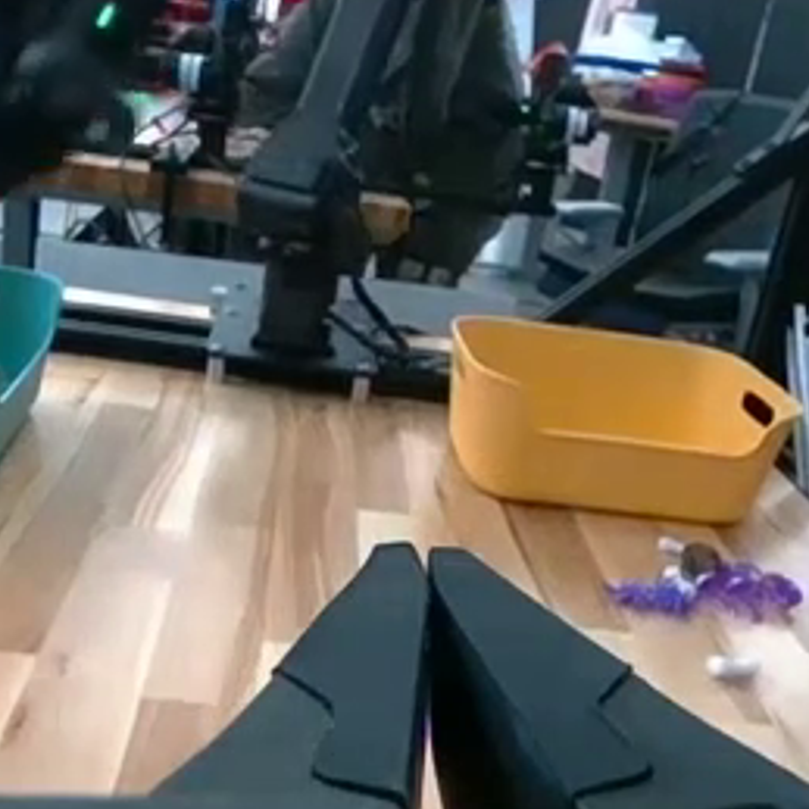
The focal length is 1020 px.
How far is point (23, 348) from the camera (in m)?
0.629
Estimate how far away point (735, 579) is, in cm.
55.6
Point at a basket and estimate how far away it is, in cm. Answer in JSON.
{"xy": [685, 401], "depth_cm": 71.3}
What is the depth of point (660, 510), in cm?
62.0
